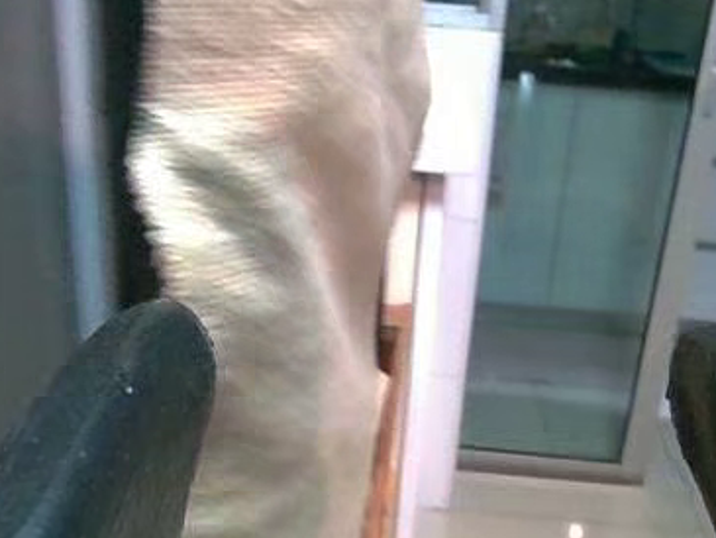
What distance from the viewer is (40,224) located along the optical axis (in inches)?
6.81

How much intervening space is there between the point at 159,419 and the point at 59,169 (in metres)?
0.103

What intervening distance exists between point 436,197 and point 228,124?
0.581m

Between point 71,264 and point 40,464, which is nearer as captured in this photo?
point 40,464

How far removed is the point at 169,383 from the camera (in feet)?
0.278

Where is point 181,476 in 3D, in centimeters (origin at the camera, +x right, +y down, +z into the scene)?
(-2.0, 2.3, 9.1)

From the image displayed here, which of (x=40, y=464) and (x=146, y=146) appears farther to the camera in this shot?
(x=146, y=146)

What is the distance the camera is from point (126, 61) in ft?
0.523

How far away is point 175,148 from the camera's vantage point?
0.548ft

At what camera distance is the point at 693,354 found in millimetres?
95

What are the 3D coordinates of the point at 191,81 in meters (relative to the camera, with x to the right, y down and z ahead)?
(-0.034, -0.039, 0.166)

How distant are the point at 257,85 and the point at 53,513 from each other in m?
0.133

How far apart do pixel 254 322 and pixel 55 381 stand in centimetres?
11.3

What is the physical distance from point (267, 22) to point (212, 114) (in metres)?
0.026

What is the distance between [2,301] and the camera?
182 millimetres

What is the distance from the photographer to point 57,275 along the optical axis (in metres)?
0.177

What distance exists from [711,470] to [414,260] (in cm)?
67.5

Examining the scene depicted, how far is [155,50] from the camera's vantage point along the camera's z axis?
16.0 cm

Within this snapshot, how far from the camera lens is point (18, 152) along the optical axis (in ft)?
0.549

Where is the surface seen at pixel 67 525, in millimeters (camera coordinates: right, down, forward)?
(-22, 20, 61)

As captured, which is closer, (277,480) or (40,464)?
(40,464)
